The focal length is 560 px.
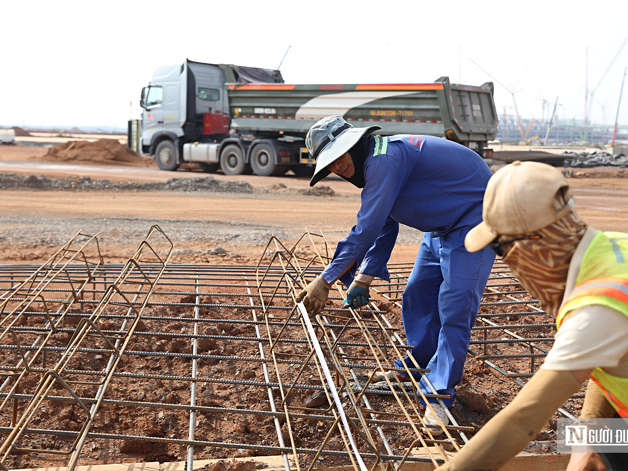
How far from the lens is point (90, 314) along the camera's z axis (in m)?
4.16

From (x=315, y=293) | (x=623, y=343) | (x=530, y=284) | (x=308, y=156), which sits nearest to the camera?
(x=623, y=343)

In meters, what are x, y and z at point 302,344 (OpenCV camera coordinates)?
(-0.09, 0.84, 4.31)

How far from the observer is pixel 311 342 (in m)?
3.06

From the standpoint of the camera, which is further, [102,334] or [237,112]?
[237,112]

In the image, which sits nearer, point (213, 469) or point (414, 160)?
point (213, 469)

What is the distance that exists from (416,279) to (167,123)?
15465 millimetres

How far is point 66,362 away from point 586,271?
2358mm

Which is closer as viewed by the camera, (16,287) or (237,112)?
(16,287)

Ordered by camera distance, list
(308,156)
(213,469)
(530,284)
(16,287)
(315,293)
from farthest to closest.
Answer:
(308,156) → (16,287) → (315,293) → (213,469) → (530,284)

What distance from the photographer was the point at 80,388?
12.0 ft

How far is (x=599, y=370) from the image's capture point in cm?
138

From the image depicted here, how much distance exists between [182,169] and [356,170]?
56.6ft

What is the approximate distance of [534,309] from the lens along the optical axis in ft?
15.5

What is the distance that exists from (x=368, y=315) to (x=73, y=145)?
23022 millimetres

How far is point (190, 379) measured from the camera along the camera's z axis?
293 cm

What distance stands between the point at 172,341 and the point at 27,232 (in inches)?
196

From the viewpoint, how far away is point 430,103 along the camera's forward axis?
1344 centimetres

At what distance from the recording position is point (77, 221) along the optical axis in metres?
9.06

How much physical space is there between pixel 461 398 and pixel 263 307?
140cm

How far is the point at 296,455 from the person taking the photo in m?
2.26

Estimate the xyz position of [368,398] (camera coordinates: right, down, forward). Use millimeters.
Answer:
(343, 1017, 3474)

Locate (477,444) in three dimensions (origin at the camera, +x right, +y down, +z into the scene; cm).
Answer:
(39, 50, 133)
